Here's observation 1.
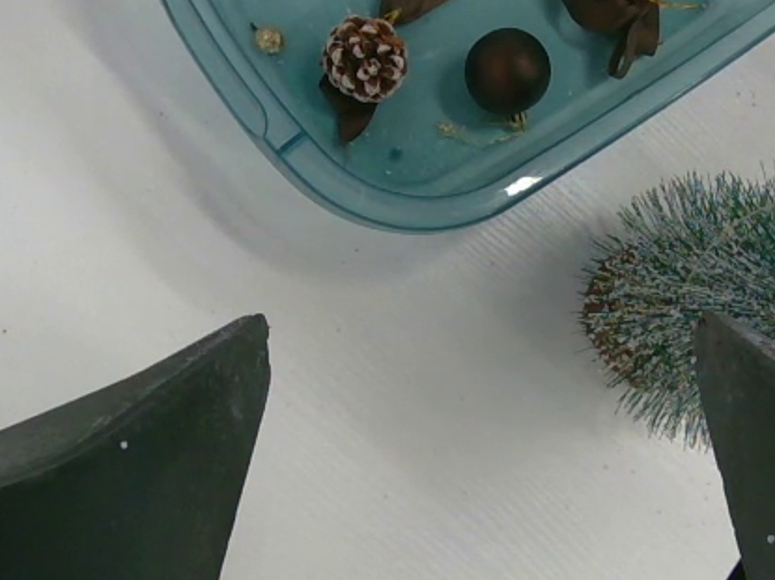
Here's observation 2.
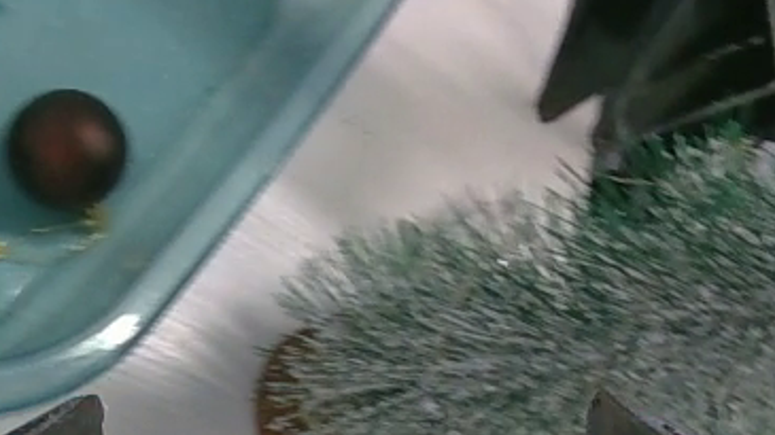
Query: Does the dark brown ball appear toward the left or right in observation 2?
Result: Left
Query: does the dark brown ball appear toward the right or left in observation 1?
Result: Right
